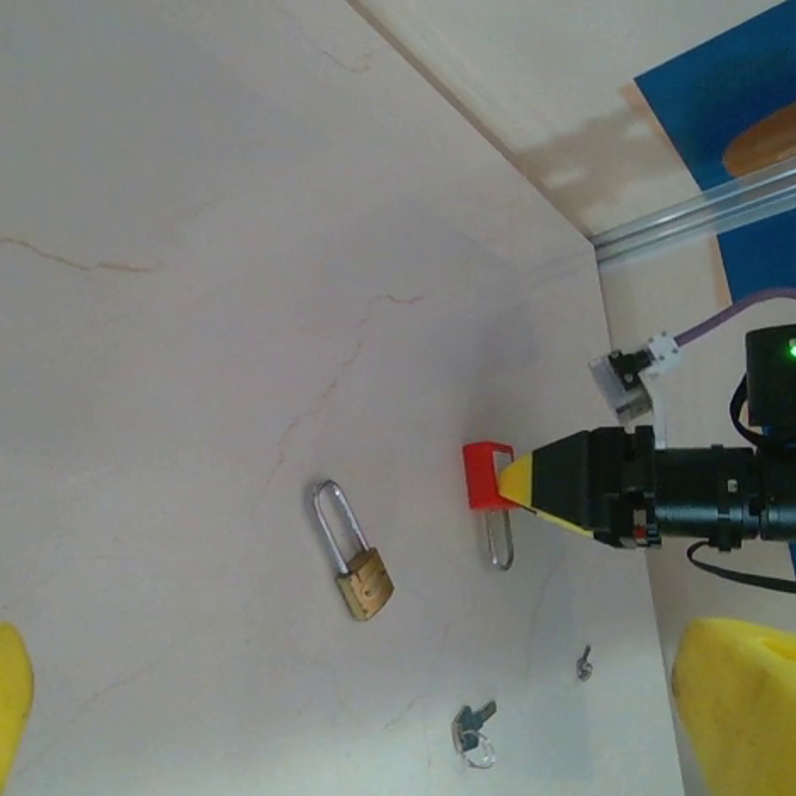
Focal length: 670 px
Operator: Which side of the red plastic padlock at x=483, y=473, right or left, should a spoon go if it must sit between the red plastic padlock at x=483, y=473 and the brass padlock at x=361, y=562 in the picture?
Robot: Left
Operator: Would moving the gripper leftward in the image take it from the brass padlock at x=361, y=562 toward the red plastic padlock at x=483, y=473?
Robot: No
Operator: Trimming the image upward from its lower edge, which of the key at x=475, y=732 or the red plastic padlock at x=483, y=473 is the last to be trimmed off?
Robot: The red plastic padlock
